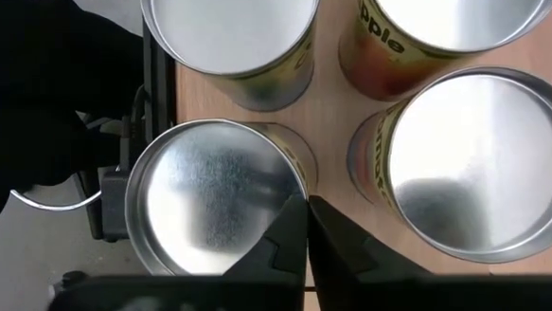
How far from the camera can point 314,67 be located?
20.7cm

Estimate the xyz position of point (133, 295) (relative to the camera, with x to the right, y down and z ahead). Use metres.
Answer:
(-0.015, 0.015, 0.033)

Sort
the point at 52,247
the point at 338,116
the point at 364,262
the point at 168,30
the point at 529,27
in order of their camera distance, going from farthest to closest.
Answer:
the point at 52,247 → the point at 338,116 → the point at 168,30 → the point at 529,27 → the point at 364,262

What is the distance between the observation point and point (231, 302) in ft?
0.111

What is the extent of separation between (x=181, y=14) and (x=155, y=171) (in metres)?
0.063

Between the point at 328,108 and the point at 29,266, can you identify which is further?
the point at 29,266

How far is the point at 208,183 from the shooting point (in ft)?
0.381

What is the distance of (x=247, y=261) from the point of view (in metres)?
0.061

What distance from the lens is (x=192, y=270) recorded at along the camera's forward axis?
0.118 meters

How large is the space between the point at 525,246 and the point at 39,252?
1298mm

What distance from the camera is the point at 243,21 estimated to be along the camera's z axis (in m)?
0.120

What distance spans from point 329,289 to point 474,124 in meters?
0.080

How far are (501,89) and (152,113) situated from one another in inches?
9.36

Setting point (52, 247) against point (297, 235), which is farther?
point (52, 247)

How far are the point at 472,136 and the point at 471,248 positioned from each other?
40 millimetres

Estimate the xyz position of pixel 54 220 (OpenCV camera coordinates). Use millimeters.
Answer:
(-730, 214, 1015)

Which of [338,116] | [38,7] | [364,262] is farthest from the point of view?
[38,7]

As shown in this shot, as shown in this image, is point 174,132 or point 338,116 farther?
point 338,116

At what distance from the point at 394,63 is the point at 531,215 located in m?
0.077

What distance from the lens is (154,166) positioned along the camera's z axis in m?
0.118

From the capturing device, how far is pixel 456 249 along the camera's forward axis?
0.107 meters

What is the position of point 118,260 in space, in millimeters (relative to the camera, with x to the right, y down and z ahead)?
(-502, 334, 981)

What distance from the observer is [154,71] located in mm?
267
